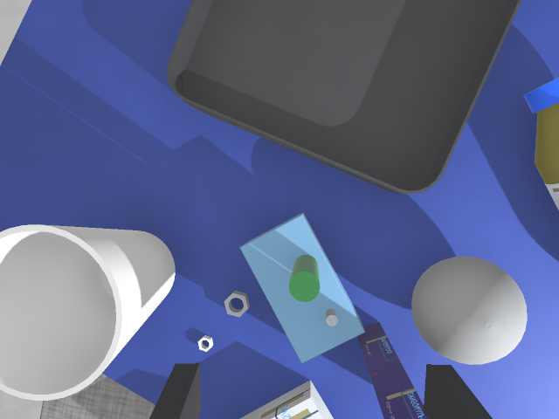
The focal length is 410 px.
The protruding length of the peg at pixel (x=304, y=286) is 58 millimetres.
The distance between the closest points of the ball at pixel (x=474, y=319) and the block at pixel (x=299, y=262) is 33 millimetres.
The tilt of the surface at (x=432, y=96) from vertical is 90°.
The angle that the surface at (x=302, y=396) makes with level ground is 89°.
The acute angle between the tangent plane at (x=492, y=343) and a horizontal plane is 21°.
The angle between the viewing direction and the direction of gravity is 5°.
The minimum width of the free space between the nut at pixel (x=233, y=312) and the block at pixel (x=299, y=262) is 19 millimetres.
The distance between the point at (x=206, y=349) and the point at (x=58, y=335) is 102 millimetres.
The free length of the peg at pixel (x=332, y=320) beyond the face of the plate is 14 millimetres.
